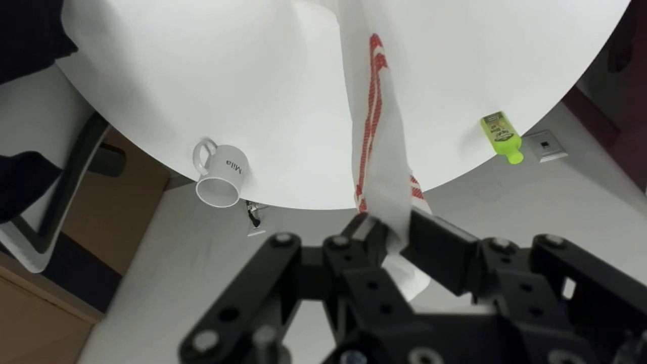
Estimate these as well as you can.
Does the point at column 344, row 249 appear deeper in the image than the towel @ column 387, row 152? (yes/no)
No
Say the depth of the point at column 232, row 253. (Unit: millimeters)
The point at column 232, row 253 sits about 1346 mm away.
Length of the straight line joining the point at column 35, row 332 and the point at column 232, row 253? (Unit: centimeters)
The distance is about 61.1 cm.
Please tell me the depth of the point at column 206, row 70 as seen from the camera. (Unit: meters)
Close to 0.633 m.
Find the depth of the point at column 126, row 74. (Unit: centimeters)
Around 64.1 cm.
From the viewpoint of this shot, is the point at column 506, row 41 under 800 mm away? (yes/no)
Yes
